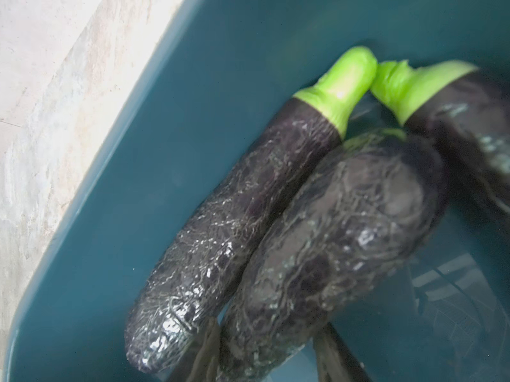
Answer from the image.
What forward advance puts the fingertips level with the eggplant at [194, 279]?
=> 0.011 m
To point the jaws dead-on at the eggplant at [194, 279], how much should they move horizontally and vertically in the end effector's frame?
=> left: 0.034 m, up: 0.014 m
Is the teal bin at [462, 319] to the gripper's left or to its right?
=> right
